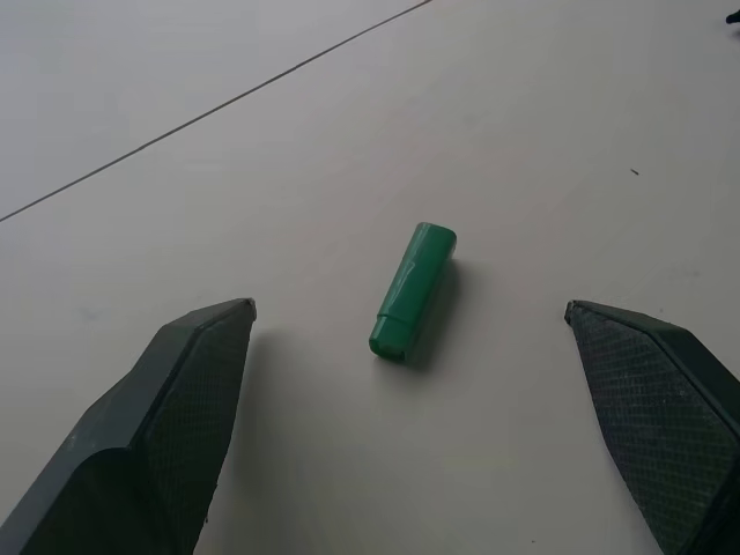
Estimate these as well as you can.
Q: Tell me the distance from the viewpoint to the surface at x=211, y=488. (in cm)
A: 7.8 cm.
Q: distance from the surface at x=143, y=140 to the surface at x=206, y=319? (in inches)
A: 3.6 in.
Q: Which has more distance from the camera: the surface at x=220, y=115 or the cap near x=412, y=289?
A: The surface at x=220, y=115.
